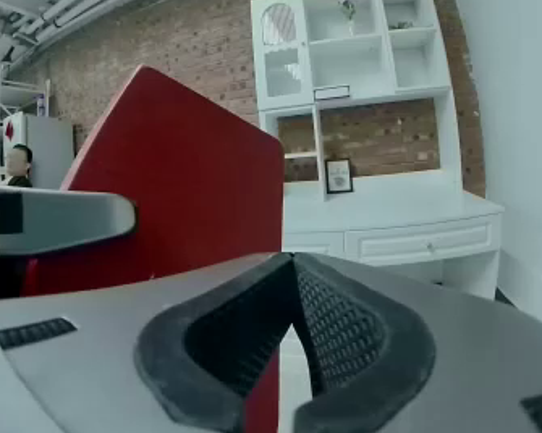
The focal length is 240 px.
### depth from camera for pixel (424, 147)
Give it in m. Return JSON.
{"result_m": 1.28}

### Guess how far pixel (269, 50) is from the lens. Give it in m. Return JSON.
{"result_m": 1.08}

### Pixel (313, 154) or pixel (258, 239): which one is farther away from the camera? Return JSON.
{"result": "pixel (313, 154)"}

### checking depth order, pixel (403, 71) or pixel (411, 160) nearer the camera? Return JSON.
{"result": "pixel (403, 71)"}

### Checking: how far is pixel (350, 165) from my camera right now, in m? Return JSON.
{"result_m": 1.37}

